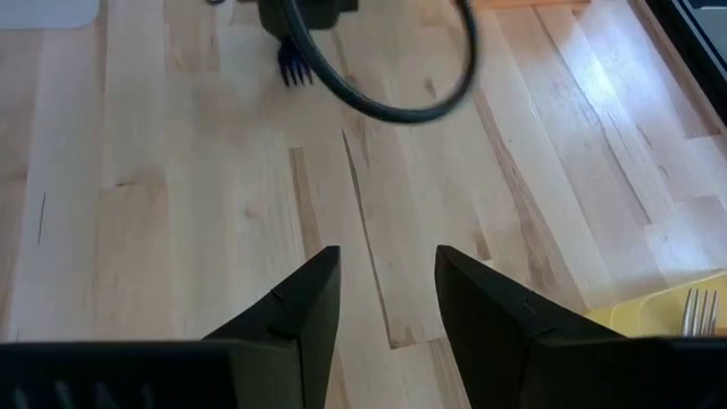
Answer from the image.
what in-plane offset gets the end effector aligned with the fork near (698,322) in the wrist cam view
Use centimeters. Return JSON. Use signs: + is right and down.
Answer:
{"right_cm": 23.1, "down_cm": 11.8}
How far away along the pointing direction is the fork near (698,322) from the gripper fingertips? Use centimeters. Return JSON.
Answer:
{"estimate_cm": 12.3}
